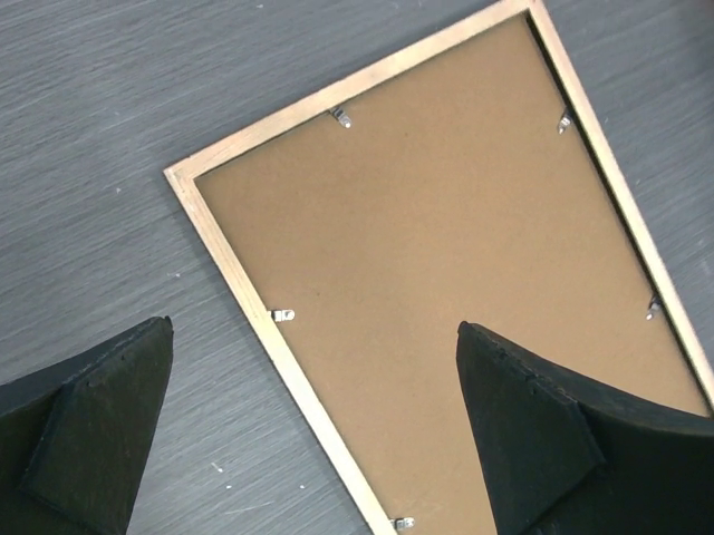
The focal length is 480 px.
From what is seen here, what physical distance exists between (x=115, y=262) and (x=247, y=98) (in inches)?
6.02

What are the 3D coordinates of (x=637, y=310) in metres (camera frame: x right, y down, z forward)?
(0.252, 0.039, 0.451)

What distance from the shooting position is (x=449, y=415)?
0.393m

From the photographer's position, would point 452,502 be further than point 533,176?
No

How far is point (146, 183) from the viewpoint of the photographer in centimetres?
33.2

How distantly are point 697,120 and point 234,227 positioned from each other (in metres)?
0.449

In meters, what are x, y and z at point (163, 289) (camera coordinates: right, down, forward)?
(-0.139, 0.016, 0.336)

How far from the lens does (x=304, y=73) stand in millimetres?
367

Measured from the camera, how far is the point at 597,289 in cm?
43.8

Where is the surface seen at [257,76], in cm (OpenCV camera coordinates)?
(-7.5, -14.3, 35.6)

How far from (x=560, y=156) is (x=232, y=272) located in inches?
11.69

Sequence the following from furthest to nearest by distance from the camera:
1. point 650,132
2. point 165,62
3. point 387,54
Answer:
point 650,132
point 387,54
point 165,62

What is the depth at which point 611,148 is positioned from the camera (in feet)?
1.485

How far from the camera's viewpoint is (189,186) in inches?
12.80

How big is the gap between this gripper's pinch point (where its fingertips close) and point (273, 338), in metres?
0.204

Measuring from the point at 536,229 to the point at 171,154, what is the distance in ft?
0.987

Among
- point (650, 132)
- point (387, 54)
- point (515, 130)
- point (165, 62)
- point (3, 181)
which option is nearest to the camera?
point (3, 181)

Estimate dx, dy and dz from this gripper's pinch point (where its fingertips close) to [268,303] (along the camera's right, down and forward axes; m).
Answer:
(-0.052, 0.008, 0.202)

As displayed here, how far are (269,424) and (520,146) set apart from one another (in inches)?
12.04

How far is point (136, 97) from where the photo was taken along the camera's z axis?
330 millimetres

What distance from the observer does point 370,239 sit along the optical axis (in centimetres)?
37.6

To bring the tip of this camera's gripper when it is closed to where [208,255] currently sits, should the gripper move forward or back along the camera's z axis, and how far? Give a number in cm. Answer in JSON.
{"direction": "forward", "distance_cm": 19.7}

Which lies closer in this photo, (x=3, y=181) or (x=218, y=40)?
(x=3, y=181)

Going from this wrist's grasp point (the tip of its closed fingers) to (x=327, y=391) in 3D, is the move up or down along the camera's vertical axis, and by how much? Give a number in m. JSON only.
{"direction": "down", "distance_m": 0.075}

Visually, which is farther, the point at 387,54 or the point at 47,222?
the point at 387,54

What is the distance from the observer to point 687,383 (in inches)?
18.38

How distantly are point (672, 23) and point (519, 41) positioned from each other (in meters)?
0.171
